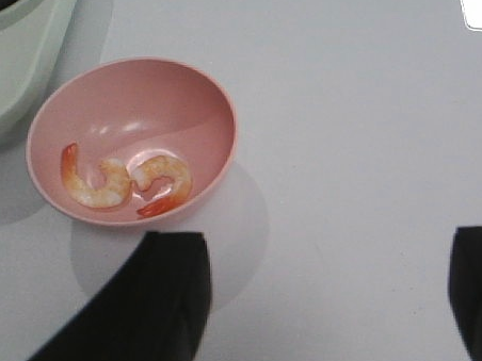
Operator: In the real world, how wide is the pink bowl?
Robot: Around 0.131m.
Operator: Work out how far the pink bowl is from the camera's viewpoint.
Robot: Around 0.399m.
